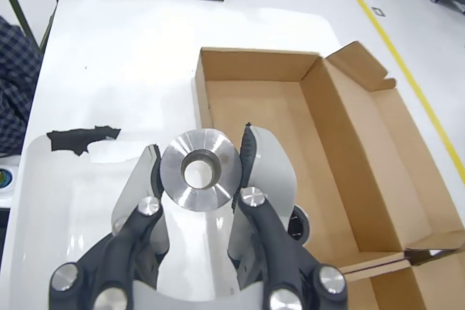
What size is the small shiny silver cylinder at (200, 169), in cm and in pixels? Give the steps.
Actual span ≈ 3.9 cm
Edges: (194, 130), (207, 210)
Span in the image = √((207 - 194)² + (210 - 130)²) = 81 px
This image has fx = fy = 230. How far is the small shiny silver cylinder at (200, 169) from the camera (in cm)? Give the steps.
Depth = focal length × actual span / span in the image = 230 × 3.9 / 81 = 11.1 cm
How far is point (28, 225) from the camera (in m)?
0.204
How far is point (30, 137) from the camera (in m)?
0.310
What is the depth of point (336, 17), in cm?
165.7
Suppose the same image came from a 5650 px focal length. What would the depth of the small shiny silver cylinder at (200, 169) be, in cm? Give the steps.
Depth = focal length × actual span / span in the image = 5650 × 3.9 / 81 = 272.0 cm
